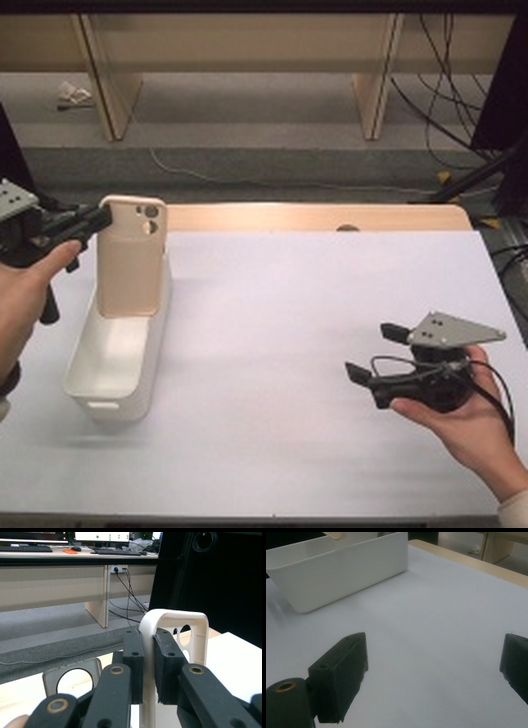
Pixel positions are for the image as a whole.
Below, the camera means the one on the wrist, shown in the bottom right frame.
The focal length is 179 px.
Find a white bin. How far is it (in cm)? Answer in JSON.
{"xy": [332, 569], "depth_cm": 31.6}
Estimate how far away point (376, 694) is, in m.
0.215
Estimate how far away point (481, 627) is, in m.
0.289
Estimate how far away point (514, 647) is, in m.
0.084
